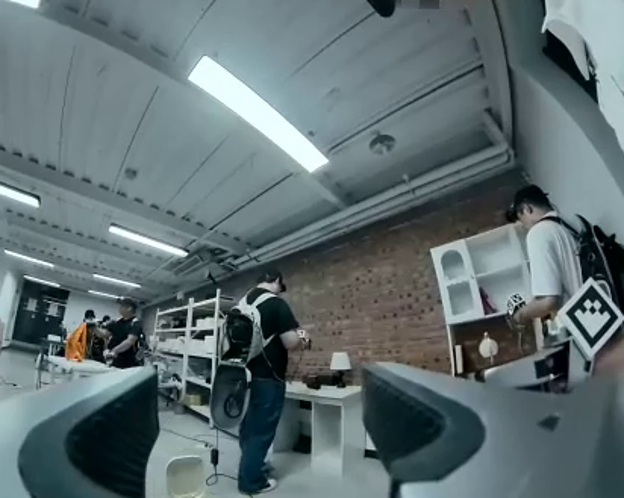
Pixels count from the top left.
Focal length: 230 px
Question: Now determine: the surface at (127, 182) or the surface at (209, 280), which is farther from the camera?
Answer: The surface at (209, 280)

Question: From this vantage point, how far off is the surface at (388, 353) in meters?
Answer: About 2.26 metres

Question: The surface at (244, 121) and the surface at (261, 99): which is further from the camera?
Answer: The surface at (244, 121)

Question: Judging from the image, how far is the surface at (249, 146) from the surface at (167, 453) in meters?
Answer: About 3.20 metres

